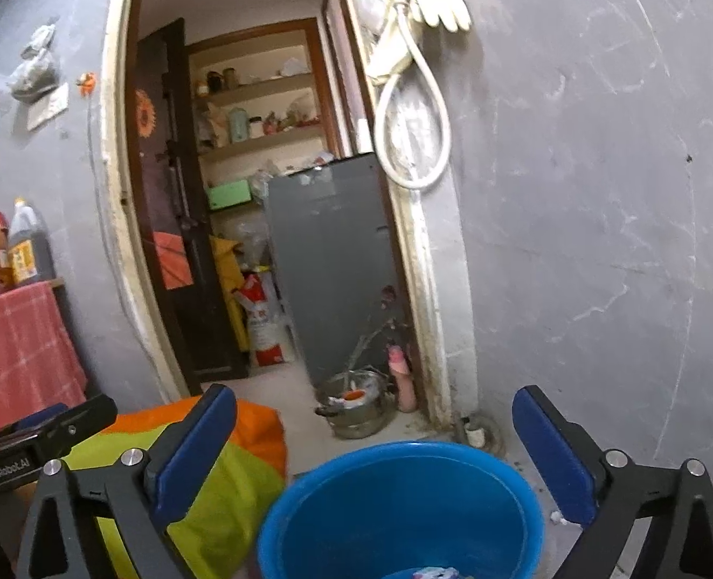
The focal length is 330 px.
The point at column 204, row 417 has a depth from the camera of 88 mm.
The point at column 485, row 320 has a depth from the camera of 788 mm.
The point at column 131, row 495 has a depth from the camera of 51 mm.
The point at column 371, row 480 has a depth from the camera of 366 mm.
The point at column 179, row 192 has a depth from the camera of 1396 mm.
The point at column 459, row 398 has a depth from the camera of 917 mm.
